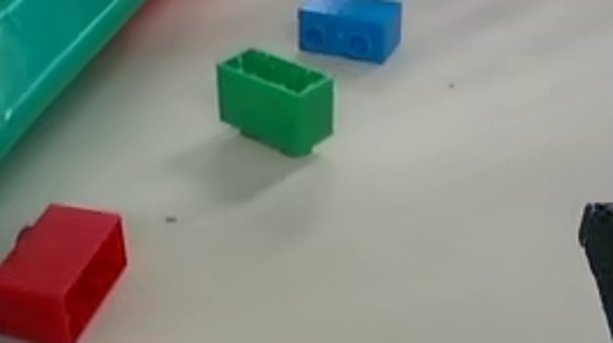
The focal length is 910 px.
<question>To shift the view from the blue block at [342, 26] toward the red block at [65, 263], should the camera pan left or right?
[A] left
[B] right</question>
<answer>A</answer>
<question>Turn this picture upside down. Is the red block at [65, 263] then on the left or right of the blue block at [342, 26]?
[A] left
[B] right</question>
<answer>B</answer>
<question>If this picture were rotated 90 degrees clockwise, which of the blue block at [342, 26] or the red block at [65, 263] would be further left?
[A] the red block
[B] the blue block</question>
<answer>A</answer>
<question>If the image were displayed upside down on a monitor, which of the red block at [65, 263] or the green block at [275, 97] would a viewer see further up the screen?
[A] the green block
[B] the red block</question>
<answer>B</answer>
